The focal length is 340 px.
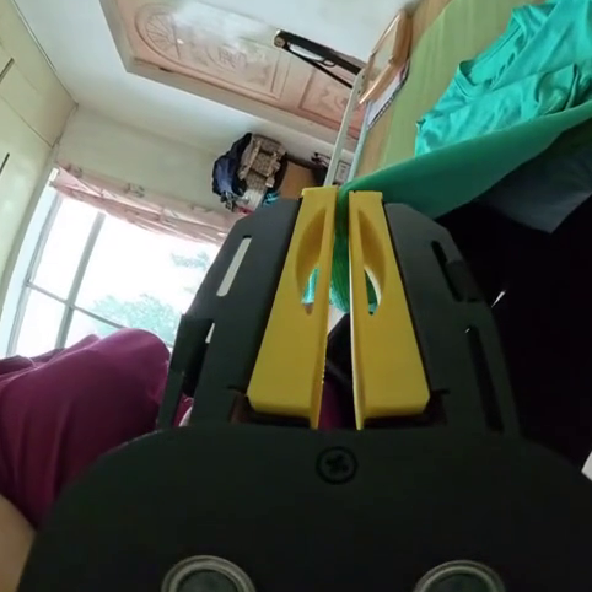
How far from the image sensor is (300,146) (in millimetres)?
3307

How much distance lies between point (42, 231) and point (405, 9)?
496.0 centimetres

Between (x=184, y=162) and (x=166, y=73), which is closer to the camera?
(x=166, y=73)

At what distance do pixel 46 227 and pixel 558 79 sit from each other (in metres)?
5.33

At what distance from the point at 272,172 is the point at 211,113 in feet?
2.85

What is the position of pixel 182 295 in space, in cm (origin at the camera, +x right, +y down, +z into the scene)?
(-144.9, 3.5, 436.5)

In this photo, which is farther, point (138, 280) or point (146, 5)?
point (138, 280)

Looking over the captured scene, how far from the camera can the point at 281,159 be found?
132.85 inches

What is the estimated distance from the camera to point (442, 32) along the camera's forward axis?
3.061 ft

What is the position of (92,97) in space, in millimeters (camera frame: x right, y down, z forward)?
(-2606, -2213, 3365)

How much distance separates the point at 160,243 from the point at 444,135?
407.4 centimetres

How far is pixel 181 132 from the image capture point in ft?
12.17

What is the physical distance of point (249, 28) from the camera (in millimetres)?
1872

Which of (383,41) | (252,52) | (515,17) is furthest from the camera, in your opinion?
(252,52)

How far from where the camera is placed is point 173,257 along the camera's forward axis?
428.8 centimetres

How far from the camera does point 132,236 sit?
4.22 meters

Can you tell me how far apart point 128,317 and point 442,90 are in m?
4.49

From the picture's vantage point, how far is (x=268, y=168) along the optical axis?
3258 mm

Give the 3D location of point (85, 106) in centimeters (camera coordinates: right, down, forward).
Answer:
(-292.0, -228.1, 366.4)

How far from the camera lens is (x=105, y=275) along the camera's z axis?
426.0 cm

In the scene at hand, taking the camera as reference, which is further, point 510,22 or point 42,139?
point 42,139

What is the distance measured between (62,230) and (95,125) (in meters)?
1.47

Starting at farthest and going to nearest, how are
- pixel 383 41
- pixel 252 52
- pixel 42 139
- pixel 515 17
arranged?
pixel 42 139, pixel 252 52, pixel 383 41, pixel 515 17
